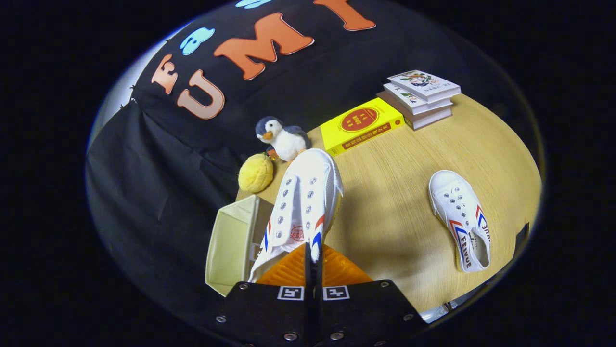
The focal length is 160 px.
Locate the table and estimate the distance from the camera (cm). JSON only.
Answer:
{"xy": [399, 217], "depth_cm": 26.9}

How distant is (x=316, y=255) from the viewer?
11.3 centimetres

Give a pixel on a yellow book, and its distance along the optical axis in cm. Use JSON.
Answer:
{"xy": [361, 125], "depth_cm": 45.2}

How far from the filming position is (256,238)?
0.26m

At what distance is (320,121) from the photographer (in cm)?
73.2

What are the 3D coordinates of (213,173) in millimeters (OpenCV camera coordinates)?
(-699, -50, 954)

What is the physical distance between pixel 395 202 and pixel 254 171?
18.94 inches

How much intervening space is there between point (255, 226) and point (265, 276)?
196mm

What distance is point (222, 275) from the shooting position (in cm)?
28.6

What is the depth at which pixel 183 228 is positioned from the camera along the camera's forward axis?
0.66m

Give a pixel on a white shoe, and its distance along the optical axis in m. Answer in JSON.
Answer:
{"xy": [300, 207], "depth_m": 0.164}

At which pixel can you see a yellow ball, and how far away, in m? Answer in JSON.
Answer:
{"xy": [256, 173], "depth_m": 0.561}

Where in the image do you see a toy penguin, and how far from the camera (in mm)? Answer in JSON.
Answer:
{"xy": [282, 137], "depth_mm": 527}

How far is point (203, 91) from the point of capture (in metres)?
0.54

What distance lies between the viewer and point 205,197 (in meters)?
0.92

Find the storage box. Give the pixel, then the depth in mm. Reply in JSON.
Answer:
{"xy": [231, 243], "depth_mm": 383}

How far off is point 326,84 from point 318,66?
100 millimetres

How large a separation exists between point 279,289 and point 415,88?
0.56 m

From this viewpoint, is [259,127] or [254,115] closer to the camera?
[259,127]

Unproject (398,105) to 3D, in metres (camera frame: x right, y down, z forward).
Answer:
(0.276, -0.276, 0.402)

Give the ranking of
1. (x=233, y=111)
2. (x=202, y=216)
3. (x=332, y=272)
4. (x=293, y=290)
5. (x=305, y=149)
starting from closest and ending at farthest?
(x=293, y=290)
(x=332, y=272)
(x=305, y=149)
(x=233, y=111)
(x=202, y=216)

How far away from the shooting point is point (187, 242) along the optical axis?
0.64 meters
